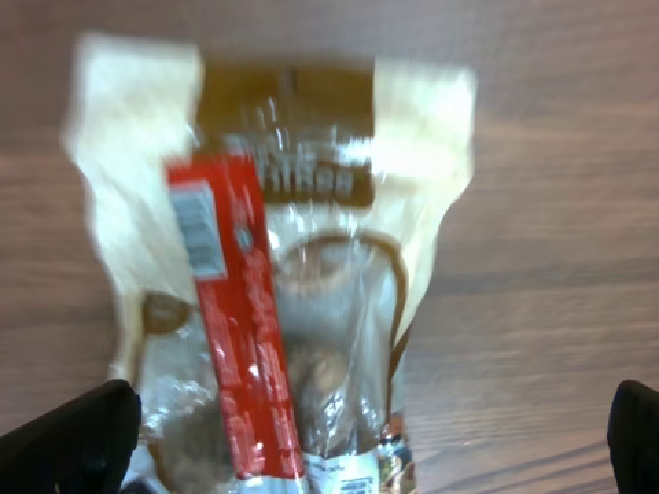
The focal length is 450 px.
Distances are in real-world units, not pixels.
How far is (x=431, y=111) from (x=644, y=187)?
108mm

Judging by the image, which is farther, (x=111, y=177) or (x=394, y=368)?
(x=394, y=368)

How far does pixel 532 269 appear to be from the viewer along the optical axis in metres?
0.203

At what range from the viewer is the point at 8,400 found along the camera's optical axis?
21.7 centimetres

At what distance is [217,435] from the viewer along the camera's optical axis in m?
0.189

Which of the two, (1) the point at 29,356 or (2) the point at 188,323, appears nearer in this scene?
(2) the point at 188,323

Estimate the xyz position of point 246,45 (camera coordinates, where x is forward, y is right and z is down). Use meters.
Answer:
(0.185, -0.033, -0.082)

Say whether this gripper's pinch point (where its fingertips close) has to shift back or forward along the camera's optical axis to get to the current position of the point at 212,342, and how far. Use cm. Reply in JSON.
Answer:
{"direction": "forward", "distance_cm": 7.8}

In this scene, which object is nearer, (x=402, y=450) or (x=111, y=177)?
(x=111, y=177)

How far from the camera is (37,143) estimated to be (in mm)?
194

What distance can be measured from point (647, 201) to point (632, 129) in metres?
0.035

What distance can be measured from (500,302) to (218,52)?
16.6cm

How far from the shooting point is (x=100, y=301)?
0.208 m

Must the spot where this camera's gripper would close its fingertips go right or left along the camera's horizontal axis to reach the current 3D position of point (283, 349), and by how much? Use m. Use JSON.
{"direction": "left", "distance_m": 0.025}

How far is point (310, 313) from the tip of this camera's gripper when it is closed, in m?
0.087

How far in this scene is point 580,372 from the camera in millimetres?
213

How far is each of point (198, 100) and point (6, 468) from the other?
0.145 m

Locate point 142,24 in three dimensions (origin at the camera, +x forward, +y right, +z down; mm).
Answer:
(184, -74, -89)

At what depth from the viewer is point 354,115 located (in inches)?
7.17

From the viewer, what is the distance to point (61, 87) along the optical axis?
0.190 metres

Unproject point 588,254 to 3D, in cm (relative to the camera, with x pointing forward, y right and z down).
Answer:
(20.2, 12.3, 0.4)

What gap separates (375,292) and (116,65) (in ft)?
0.456

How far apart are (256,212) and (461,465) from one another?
16.8cm

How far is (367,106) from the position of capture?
183 mm

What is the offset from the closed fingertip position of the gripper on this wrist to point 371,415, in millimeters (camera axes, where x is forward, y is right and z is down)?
(91, 11, 36)
